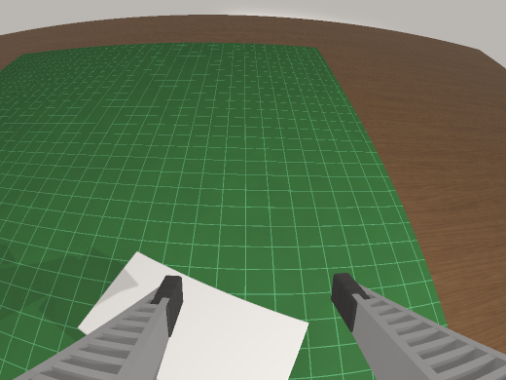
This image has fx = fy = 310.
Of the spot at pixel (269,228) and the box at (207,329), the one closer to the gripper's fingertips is the box at (207,329).
